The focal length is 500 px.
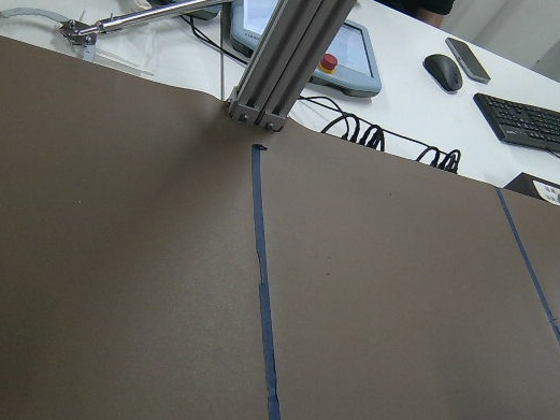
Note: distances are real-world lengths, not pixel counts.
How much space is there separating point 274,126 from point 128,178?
0.641 feet

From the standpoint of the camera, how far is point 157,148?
505 mm

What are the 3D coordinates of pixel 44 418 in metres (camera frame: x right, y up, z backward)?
(-0.153, -0.136, -0.321)

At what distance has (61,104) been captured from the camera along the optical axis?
1.590 feet

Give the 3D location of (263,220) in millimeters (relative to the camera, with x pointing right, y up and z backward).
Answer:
(-16, -11, -510)

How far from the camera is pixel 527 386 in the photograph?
1.752 feet

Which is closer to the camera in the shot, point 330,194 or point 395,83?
point 330,194

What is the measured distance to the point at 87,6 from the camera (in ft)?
2.462

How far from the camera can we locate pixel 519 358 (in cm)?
55.6

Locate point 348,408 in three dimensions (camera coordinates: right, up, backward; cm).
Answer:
(5.9, -17.0, -42.3)

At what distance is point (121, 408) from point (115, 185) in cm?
20.0

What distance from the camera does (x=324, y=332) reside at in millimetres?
459

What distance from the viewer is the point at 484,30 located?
230.5 centimetres

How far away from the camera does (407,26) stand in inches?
48.91

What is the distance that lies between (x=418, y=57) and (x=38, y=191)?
0.969 m

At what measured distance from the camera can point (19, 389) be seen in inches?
12.80

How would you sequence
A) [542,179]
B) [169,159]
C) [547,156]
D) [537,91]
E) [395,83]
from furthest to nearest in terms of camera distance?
1. [537,91]
2. [547,156]
3. [395,83]
4. [542,179]
5. [169,159]

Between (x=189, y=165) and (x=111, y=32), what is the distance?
13.03 inches

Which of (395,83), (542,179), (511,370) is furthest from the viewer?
(395,83)

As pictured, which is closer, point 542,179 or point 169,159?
point 169,159

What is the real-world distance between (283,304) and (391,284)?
14.2 cm

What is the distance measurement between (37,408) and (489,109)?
107.7 cm

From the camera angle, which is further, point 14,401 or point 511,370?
point 511,370
